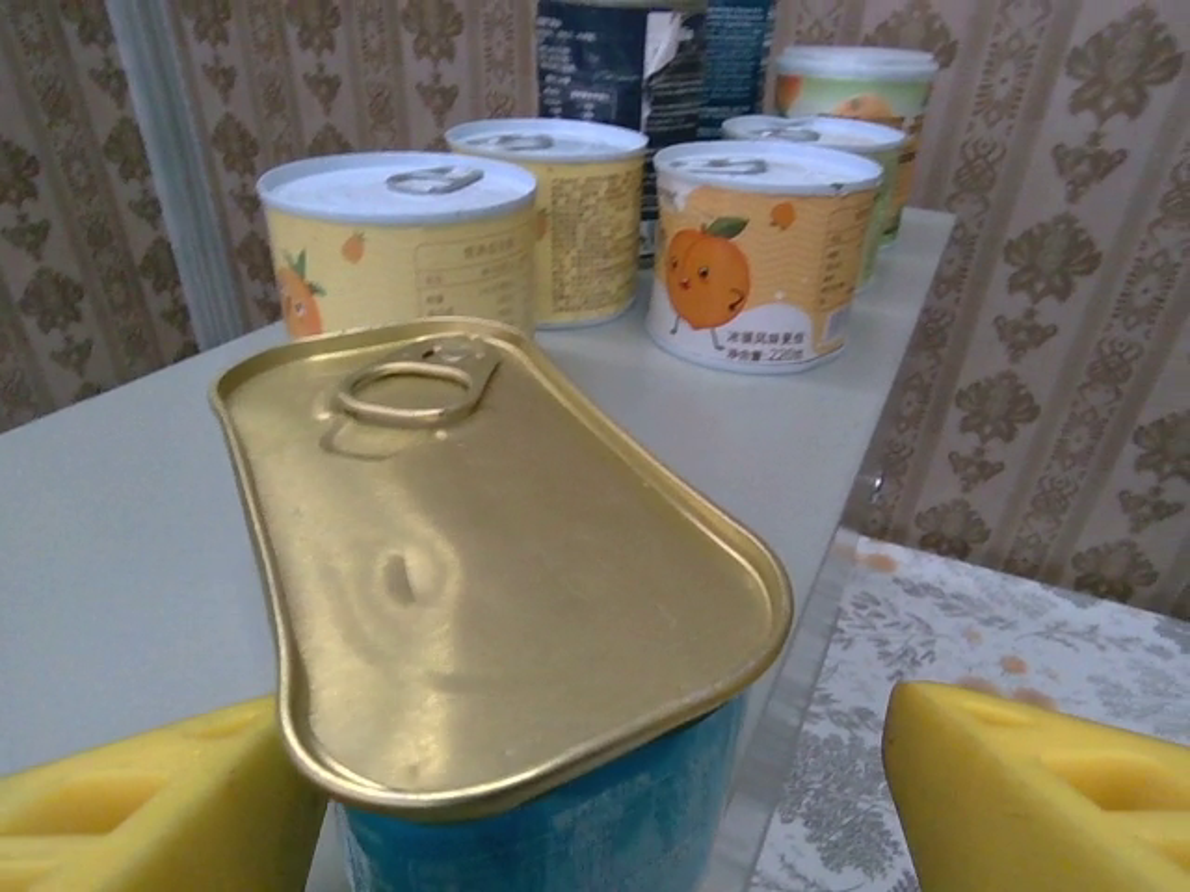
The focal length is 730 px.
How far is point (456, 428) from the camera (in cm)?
11.3
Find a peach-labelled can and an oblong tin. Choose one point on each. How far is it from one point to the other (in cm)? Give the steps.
Peach-labelled can: at (382, 236), depth ≈ 18.0 cm
Oblong tin: at (510, 603), depth ≈ 8.2 cm
Gap in the image plane ≈ 8.2 cm
Depth gap = 18.0 - 8.2 = 9.8 cm
Total distance = sqrt(gap in the image plane^2 + depth gap^2) = sqrt(8.2^2 + 9.8^2) = 12.8 cm
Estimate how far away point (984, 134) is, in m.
0.549
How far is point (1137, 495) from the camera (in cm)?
62.8
